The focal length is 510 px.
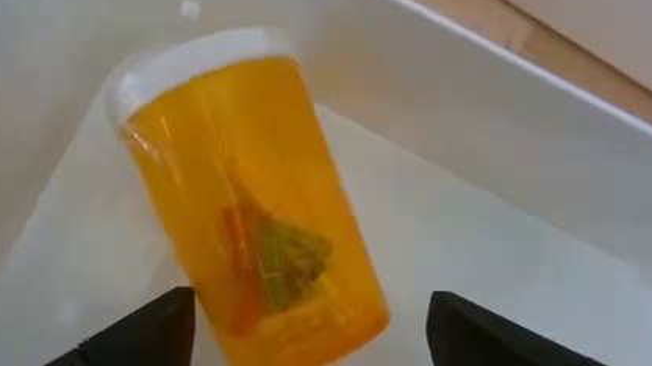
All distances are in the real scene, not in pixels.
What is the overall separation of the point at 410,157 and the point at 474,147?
0.056 feet

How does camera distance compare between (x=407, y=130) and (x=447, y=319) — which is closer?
(x=447, y=319)

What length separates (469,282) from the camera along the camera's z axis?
0.472 feet

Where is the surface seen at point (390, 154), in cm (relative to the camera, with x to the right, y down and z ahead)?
(1.7, -0.8, 14.6)

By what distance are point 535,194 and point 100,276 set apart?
121mm

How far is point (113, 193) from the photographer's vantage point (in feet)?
0.42

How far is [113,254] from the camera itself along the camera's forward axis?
0.412 ft

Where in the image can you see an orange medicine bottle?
(249, 207)

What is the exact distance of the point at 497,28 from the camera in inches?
6.18

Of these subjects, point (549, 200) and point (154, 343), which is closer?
point (154, 343)

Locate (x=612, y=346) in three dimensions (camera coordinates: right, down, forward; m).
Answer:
(0.080, 0.047, 0.148)

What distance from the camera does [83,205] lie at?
12.7 cm

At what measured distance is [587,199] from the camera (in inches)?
5.95

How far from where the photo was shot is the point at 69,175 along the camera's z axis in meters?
0.13

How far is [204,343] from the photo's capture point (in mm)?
126

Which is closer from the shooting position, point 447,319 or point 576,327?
point 447,319

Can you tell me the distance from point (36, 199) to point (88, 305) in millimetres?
31

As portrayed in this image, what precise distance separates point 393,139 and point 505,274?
0.05m
